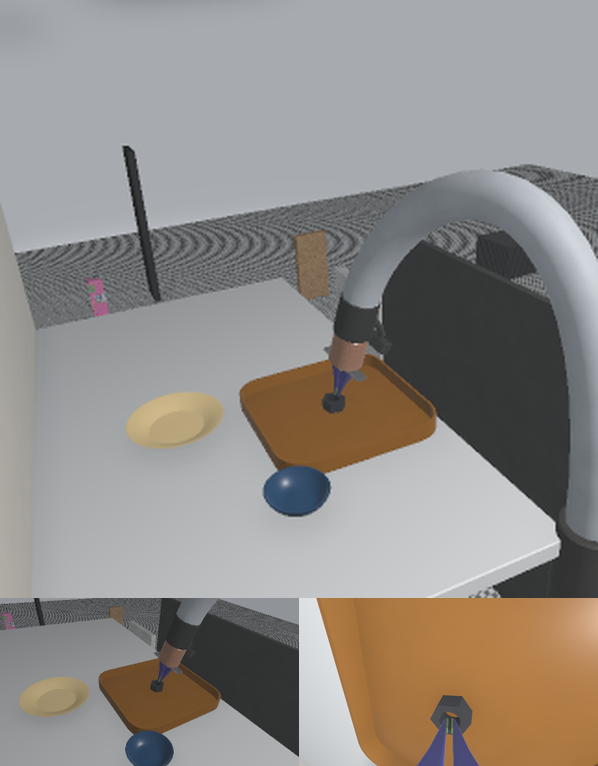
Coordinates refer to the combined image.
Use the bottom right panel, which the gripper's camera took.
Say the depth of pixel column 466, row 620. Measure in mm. 91 mm.
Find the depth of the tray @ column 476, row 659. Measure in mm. 102 mm.
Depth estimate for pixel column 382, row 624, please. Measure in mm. 111 mm.
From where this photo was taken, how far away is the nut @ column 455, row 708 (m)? 0.106 m.
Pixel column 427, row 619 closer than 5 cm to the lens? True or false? False.
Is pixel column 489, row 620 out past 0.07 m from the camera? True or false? True.
